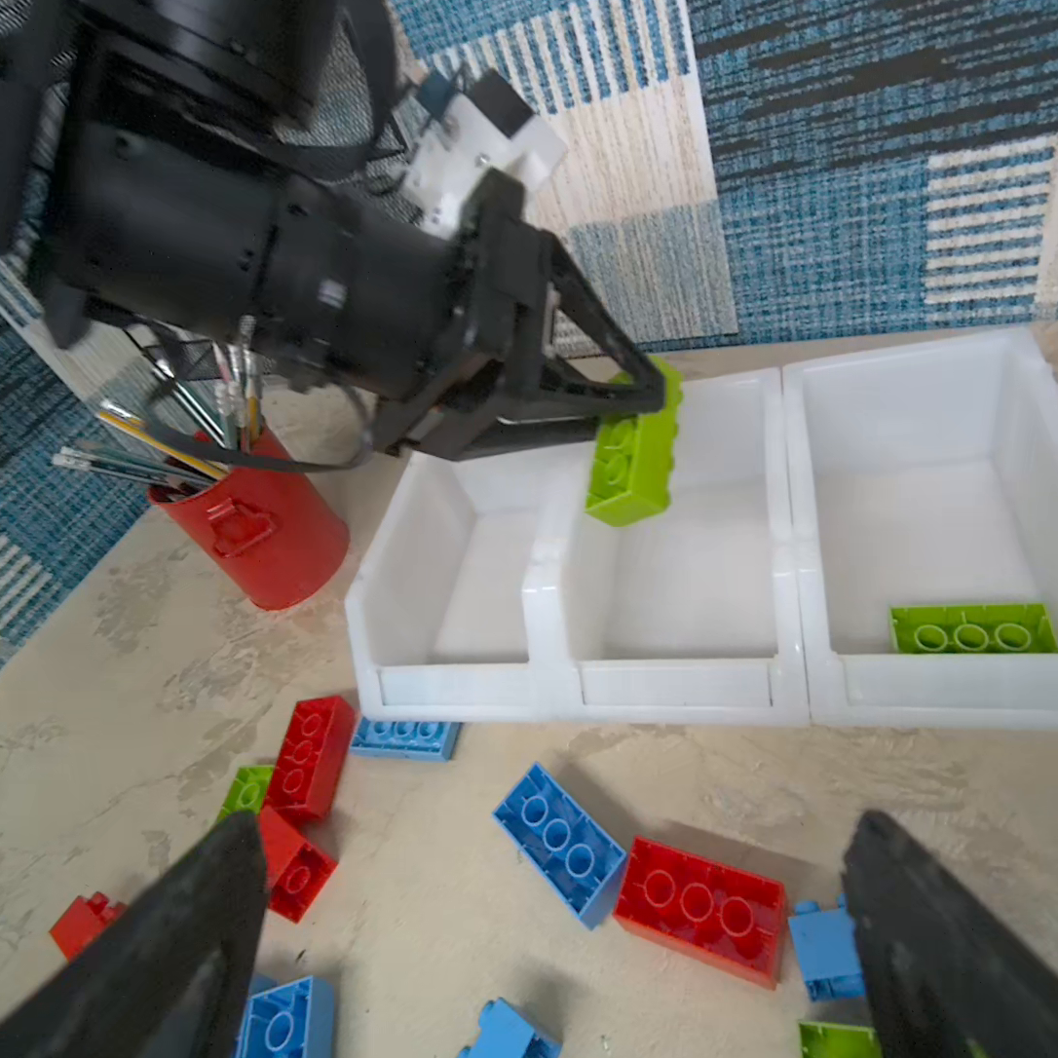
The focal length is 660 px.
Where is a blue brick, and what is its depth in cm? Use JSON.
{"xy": [560, 839], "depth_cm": 30.9}
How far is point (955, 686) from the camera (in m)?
0.268
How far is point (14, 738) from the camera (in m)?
0.520
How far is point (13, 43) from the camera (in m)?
0.151
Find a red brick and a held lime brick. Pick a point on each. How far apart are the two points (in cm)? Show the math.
Red brick: pixel (701, 907), depth ≈ 26.9 cm
Held lime brick: pixel (628, 464), depth ≈ 27.0 cm
Gap across the image ≈ 17.2 cm
Depth gap = 27.0 - 26.9 = 0.1 cm
Distance = √(gap across the image² + depth gap²) = √(17.2² + 0.1²) = 17.2 cm
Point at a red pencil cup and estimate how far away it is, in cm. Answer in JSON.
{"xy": [258, 537], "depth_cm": 46.7}
